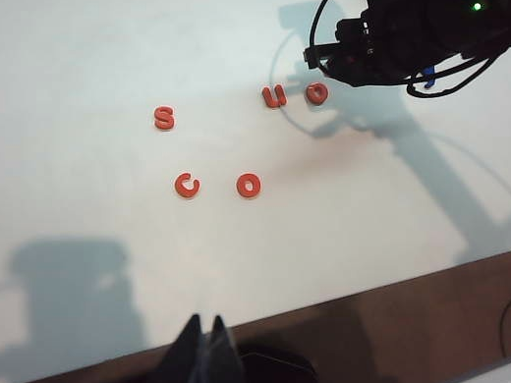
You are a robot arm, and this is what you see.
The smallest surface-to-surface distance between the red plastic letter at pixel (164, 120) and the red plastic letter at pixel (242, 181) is 8.6 centimeters.
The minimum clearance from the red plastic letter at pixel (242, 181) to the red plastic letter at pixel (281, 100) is 8.0 centimeters.
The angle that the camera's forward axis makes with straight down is 18°.
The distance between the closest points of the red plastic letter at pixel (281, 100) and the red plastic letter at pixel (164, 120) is 10.0 centimeters.
